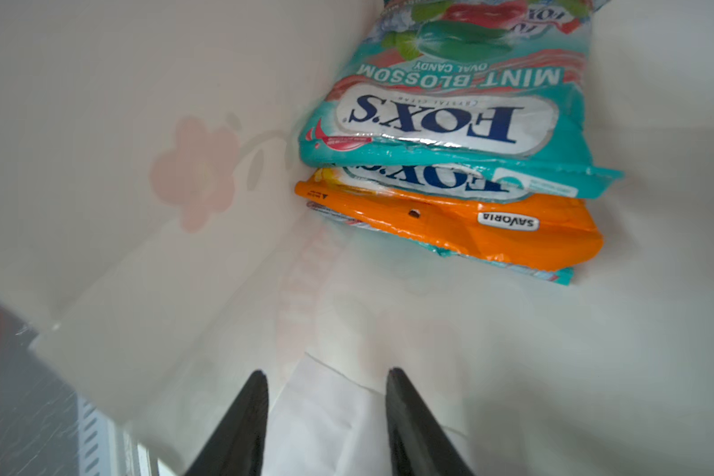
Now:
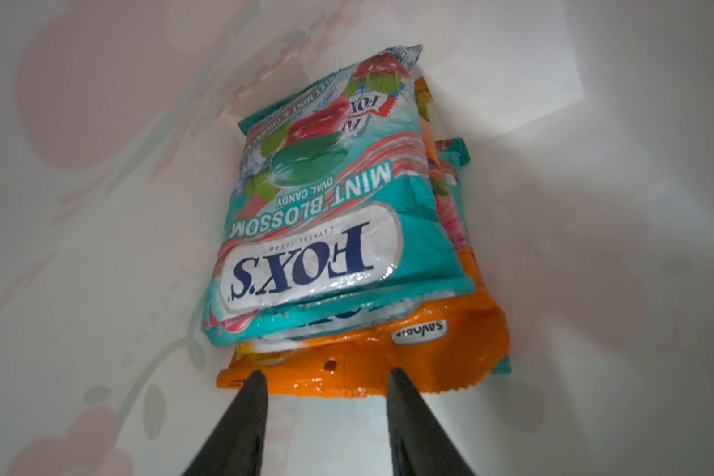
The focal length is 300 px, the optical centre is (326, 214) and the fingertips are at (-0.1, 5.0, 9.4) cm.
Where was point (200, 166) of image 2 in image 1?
out of view
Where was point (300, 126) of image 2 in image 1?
[462, 9]
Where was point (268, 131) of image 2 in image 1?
[424, 0]
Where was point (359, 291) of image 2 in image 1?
[494, 155]
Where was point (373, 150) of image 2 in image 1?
[546, 54]
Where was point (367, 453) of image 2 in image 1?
[398, 298]
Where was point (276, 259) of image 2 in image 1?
[404, 107]
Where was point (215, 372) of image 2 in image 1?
[294, 179]
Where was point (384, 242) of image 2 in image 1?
[536, 127]
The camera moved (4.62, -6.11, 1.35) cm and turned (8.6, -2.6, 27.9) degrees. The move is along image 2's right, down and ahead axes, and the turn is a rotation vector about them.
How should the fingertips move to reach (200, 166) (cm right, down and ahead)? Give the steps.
Match in image 1: out of view, so can't triangulate
Depth by eye ≈ 18.5 cm
Right of the camera ≈ -7.8 cm
Down from the camera ≈ -2.8 cm
From the fingertips = (right, down, depth) - fingertips = (-7.8, -2.8, 18.5) - (-0.1, 5.0, 9.4) = (-7.7, -7.8, 9.1) cm
Is that point where the fingertips would close? no
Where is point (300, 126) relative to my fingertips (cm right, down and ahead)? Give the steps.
Match in image 1: (462, 9)
Lens distortion: small
Corrected for the turn = (462, 9) rotated by (-8.6, 2.6, -27.9) degrees = (371, 28)
Parallax in y = 28 - 126 = -98 px
Pixels from centre = 28 - 214 = -186 px
Depth = (focal length × move down - pixels from centre × move ahead) / parallax = (300 × (-6.11) - (-186) × 1.35) / (-98) = (-1833 - (-251.1)) / (-98) = -1581.9 / (-98) = 16.1 cm
Right of the camera ≈ -1.4 cm
Down from the camera ≈ -4.4 cm
From the fingertips = (right, down, depth) - fingertips = (-1.4, -4.4, 16.1) - (-0.1, 5.0, 9.4) = (-1.3, -9.4, 6.7) cm
Is that point where the fingertips would close? no
